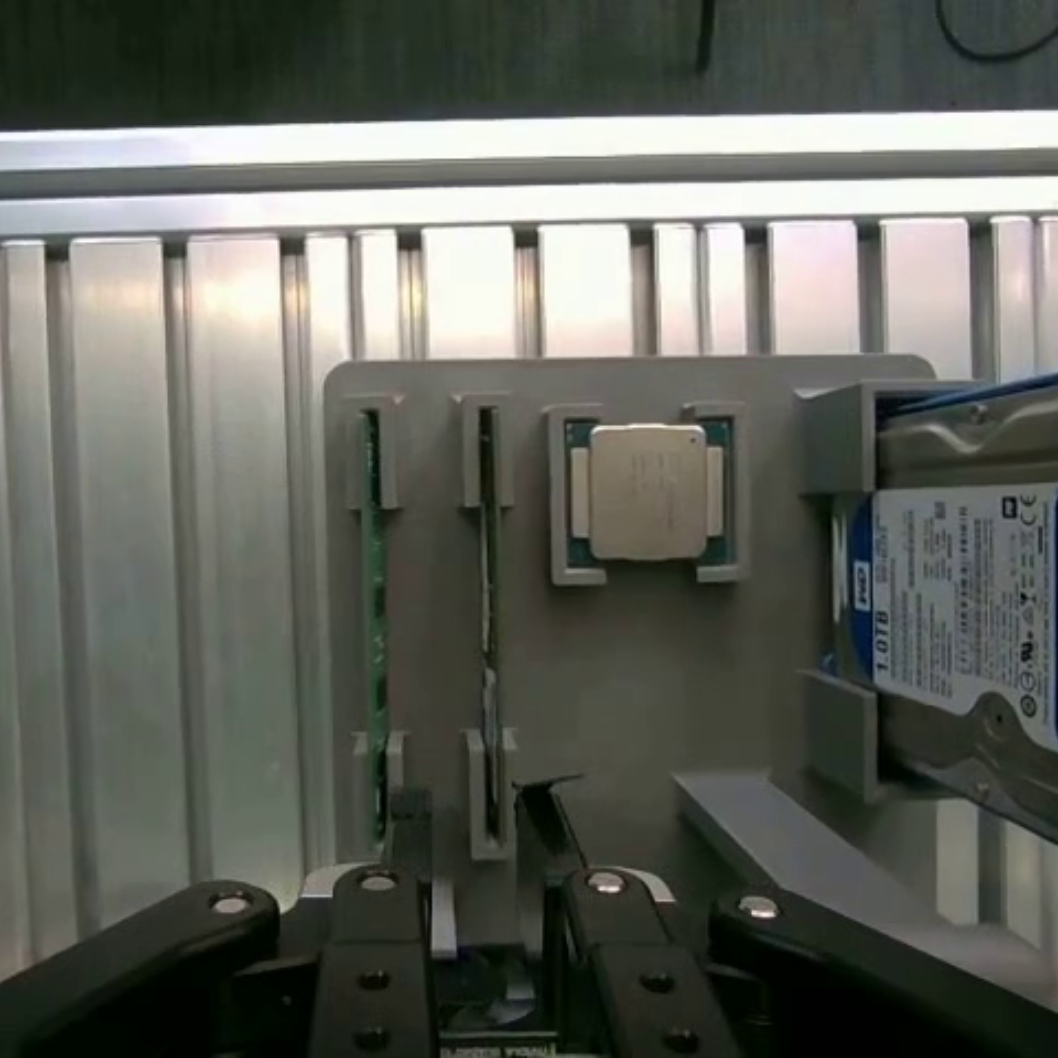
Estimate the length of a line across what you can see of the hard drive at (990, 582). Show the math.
True size ~ 10.3 cm
Endpoints: (990, 389), (990, 807)
Size in the image = 807 - 389 = 418 px
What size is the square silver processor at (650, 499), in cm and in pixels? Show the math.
True size ~ 4.3 cm
Endpoints: (650, 424), (650, 558)
Size in the image = 558 - 424 = 134 px
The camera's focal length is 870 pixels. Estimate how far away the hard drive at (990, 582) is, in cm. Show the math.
Distance = focal length * true size / size in the image = 870 * 10.3 / 418 = 21.4 cm
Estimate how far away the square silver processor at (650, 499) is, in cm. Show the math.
Distance = focal length * true size / size in the image = 870 * 4.3 / 134 = 27.9 cm
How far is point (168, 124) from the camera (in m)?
1.118
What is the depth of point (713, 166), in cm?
30.0
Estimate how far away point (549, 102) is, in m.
1.140
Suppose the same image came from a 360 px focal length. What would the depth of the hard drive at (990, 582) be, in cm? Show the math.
Distance = focal length * true size / size in the image = 360 * 10.3 / 418 = 8.9 cm
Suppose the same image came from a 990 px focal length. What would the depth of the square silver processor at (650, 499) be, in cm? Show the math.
Distance = focal length * true size / size in the image = 990 * 4.3 / 134 = 31.8 cm
